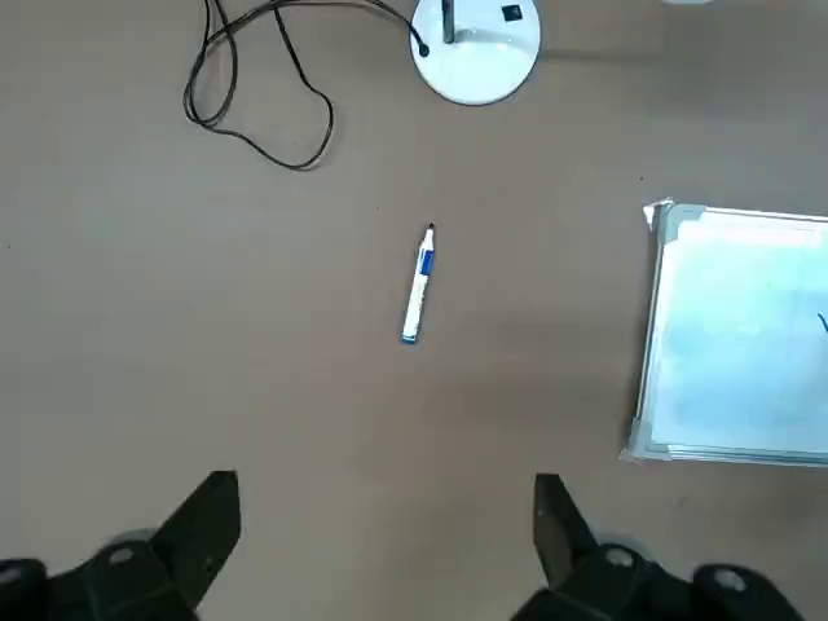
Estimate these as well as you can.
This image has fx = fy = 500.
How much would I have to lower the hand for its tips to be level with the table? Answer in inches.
16.6 inches
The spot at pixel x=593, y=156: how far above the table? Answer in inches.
0.0 inches
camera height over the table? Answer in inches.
22.5 inches
